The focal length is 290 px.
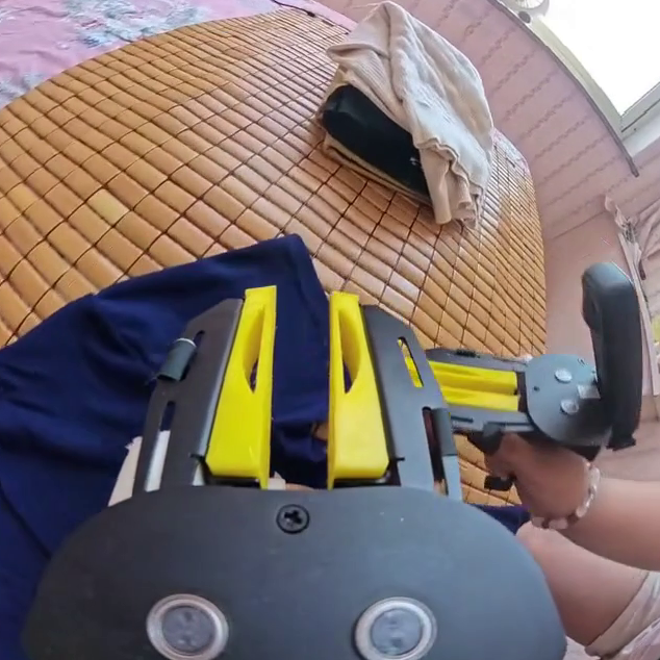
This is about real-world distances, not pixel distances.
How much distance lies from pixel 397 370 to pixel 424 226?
310mm

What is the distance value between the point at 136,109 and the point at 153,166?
0.10 m

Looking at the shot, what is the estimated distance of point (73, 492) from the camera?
0.432 ft

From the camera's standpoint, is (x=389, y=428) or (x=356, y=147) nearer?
(x=389, y=428)

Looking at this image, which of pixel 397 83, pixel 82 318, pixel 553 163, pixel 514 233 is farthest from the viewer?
pixel 553 163

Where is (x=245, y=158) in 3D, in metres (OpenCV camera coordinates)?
(-0.086, -0.174, 0.259)

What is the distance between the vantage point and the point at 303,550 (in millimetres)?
46

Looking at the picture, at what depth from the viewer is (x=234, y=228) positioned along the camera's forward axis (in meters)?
0.23

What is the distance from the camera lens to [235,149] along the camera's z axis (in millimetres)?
257

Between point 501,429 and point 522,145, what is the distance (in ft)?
5.05

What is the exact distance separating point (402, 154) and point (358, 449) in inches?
13.26

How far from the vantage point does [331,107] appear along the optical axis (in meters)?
0.27

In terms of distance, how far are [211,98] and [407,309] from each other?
0.34 m

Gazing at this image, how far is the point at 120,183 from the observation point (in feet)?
0.63

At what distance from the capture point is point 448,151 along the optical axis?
275 millimetres

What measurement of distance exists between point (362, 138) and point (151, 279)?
27.0 centimetres

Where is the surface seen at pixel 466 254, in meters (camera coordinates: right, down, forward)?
(0.191, -0.099, 0.374)

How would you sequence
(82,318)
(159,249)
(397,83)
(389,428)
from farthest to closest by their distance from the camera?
(397,83), (159,249), (82,318), (389,428)

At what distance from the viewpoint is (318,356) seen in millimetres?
239

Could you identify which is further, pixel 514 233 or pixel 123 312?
pixel 514 233

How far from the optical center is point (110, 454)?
0.499 feet

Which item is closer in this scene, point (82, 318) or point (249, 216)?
point (82, 318)

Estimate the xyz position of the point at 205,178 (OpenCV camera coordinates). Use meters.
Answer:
(-0.115, -0.139, 0.233)
